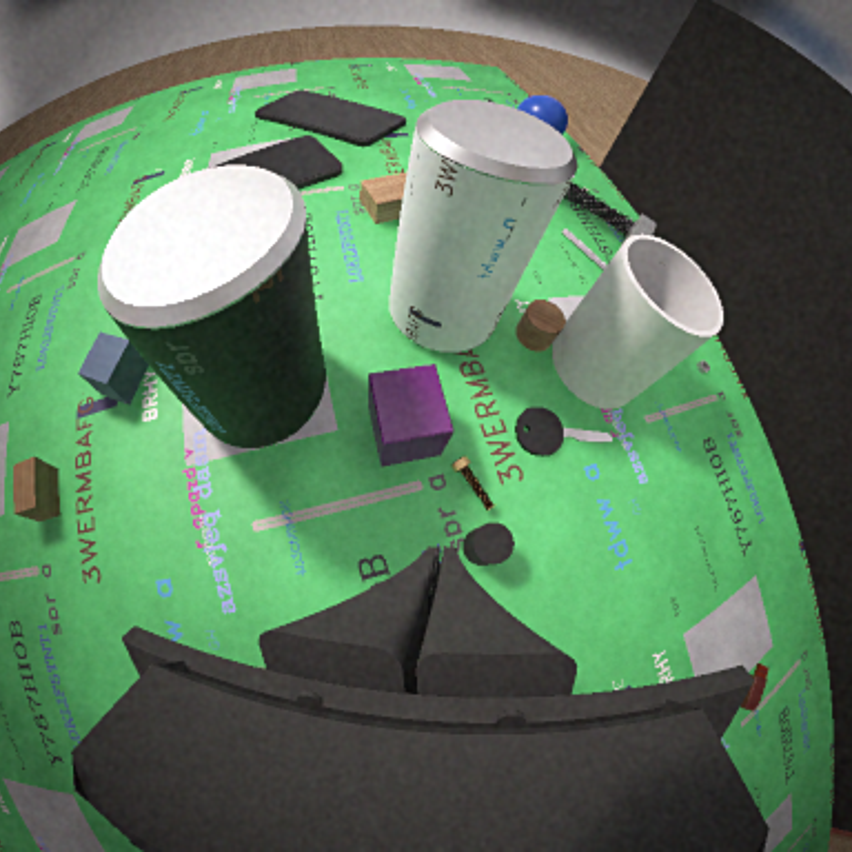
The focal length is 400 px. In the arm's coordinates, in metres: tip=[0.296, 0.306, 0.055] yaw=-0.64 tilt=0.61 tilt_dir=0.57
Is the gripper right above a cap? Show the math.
Cap: at (489, 544)
Spot straight below the gripper: (422, 568)
Offset right in the picture ~ 0.026 m
Offset up in the picture ~ 0.011 m
Picture right, in the arm's axes = (cos(yaw), sin(yaw)) = (cos(-0.64), sin(-0.64)) = (0.802, -0.597)
Picture up, in the arm's axes = (-sin(yaw), cos(yaw)) = (0.597, 0.802)
Move = offset right * picture right + offset up * picture up = 0.026 * (0.802, -0.597) + 0.011 * (0.597, 0.802) = (0.027, -0.007) m
Target = tip + move = (0.296, 0.306) + (0.027, -0.007) = (0.323, 0.299) m
Distance to move = sqrt(0.027**2 + (-0.007)**2) = 0.028 m
Lined up (within 0.02 m)? 0.028 >= 0.02, so no
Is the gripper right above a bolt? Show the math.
Bolt: at (471, 480)
Spot straight below the gripper: (422, 568)
Offset right in the picture ~ 0.021 m
Offset up in the picture ~ 0.043 m
Picture right, in the arm's axes = (cos(yaw), sin(yaw)) = (cos(-0.64), sin(-0.64)) = (0.802, -0.597)
Picture up, in the arm's axes = (-sin(yaw), cos(yaw)) = (0.597, 0.802)
Move = offset right * picture right + offset up * picture up = 0.021 * (0.802, -0.597) + 0.043 * (0.597, 0.802) = (0.043, 0.022) m
Target = tip + move = (0.296, 0.306) + (0.043, 0.022) = (0.339, 0.328) m
Distance to move = sqrt(0.043**2 + 0.022**2) = 0.048 m
Lined up (within 0.02 m)? 0.048 >= 0.02, so no
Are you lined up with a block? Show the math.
Block: at (409, 413)
Spot straight below the gripper: (422, 568)
Offset right in the picture ~ -0.013 m
Offset up in the picture ~ 0.061 m
Picture right, in the arm's axes = (cos(yaw), sin(yaw)) = (cos(-0.64), sin(-0.64)) = (0.802, -0.597)
Picture up, in the arm's axes = (-sin(yaw), cos(yaw)) = (0.597, 0.802)
Move = offset right * picture right + offset up * picture up = -0.013 * (0.802, -0.597) + 0.061 * (0.597, 0.802) = (0.026, 0.057) m
Target = tip + move = (0.296, 0.306) + (0.026, 0.057) = (0.322, 0.363) m
Distance to move = sqrt(0.026**2 + 0.057**2) = 0.063 m
Lined up (within 0.02 m)? 0.063 >= 0.02, so no
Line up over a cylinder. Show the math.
Cylinder: at (540, 325)
Spot straight below the gripper: (422, 568)
Offset right in the picture ~ 0.054 m
Offset up in the picture ~ 0.133 m
Picture right, in the arm's axes = (cos(yaw), sin(yaw)) = (cos(-0.64), sin(-0.64)) = (0.802, -0.597)
Picture up, in the arm's axes = (-sin(yaw), cos(yaw)) = (0.597, 0.802)
Move = offset right * picture right + offset up * picture up = 0.054 * (0.802, -0.597) + 0.133 * (0.597, 0.802) = (0.123, 0.074) m
Target = tip + move = (0.296, 0.306) + (0.123, 0.074) = (0.419, 0.380) m
Distance to move = sqrt(0.123**2 + 0.074**2) = 0.144 m
Lined up already (within 0.02 m)? 0.144 >= 0.02, so no
